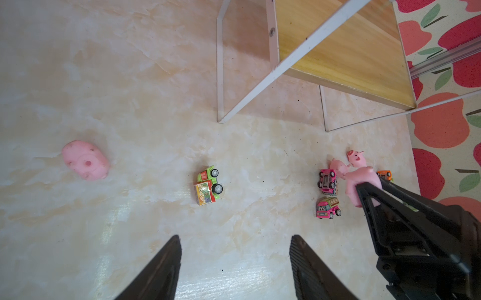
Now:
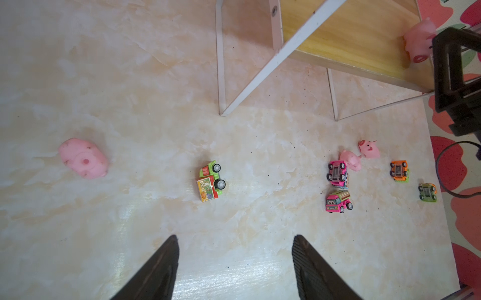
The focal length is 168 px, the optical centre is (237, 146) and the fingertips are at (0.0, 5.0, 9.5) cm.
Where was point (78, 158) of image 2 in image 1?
[80, 160]
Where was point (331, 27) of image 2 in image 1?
[323, 48]
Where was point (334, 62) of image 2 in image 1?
[324, 80]
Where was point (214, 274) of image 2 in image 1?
[209, 277]
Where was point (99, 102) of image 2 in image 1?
[102, 106]
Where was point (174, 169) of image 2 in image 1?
[173, 173]
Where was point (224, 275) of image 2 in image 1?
[219, 278]
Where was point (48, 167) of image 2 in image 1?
[49, 168]
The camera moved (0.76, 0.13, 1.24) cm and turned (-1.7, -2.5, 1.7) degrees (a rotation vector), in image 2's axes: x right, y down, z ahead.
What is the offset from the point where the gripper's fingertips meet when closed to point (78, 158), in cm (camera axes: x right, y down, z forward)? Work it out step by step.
Match in image 1: (80, 160)
Lens distortion: small
Corrected for the turn = (80, 160) rotated by (1.7, 2.5, -1.7) degrees = (94, 159)
Shift in x = 94 - 78 = 16 px
Pixels from centre = 94 - 237 = -143 px
Depth = (focal length * move right - pixels from centre * move ahead) / shift = (168 * 0.76 - (-143) * 1.24) / 16 = (127.68 - (-177.32)) / 16 = 305 / 16 = 19.1 cm
Right of the camera = (x - centre x) * depth / focal length = (78 - 237) * 19.1 / 168 = -18.1 cm
Down from the camera = (y - centre y) * depth / focal length = (158 - 146) * 19.1 / 168 = 1.4 cm
From the fingertips = (right, down, depth) - fingertips = (-18.1, 1.4, 19.1) - (0.0, 5.0, 9.5) = (-18.1, -3.6, 9.6) cm
Between the fingers? no
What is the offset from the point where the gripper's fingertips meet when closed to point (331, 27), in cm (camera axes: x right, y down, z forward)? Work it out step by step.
Match in image 1: (323, 48)
Lens distortion: small, but non-square pixels can throw off triangulation
Depth by eye: about 17.3 cm
Right of the camera: about 9.7 cm
Down from the camera: about -11.6 cm
From the fingertips = (right, down, depth) - fingertips = (9.7, -11.6, 17.3) - (0.0, 5.0, 9.5) = (9.7, -16.6, 7.8) cm
Between the fingers? no
